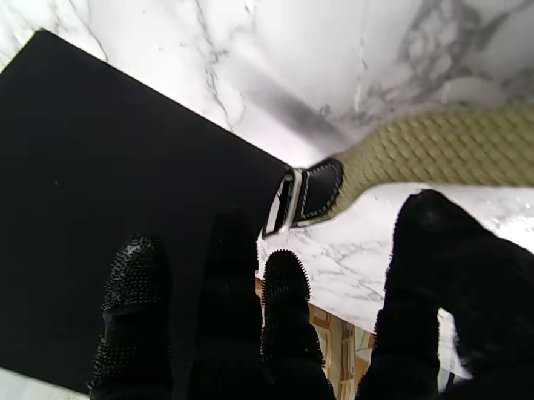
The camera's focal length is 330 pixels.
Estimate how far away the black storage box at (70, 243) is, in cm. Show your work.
True size ≈ 14.3 cm
Edges: (9, 369), (147, 87)
Apparent size = √((147 - 9)² + (369 - 87)²) = 314 px
Distance from the camera = focal length × true size / apparent size = 330 × 14.3 / 314 = 15.0 cm
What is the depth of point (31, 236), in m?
0.14
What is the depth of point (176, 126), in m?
0.18
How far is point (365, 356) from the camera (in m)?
1.11
